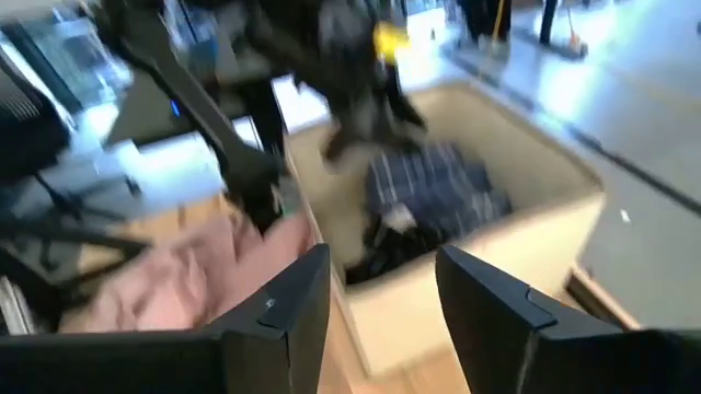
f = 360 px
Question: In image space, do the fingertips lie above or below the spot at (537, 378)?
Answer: above

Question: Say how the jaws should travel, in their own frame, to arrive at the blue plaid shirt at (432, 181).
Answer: right 9.4 cm, down 10.1 cm, forward 38.9 cm

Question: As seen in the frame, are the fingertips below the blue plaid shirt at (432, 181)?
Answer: yes

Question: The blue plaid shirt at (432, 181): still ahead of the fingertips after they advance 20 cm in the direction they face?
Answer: yes

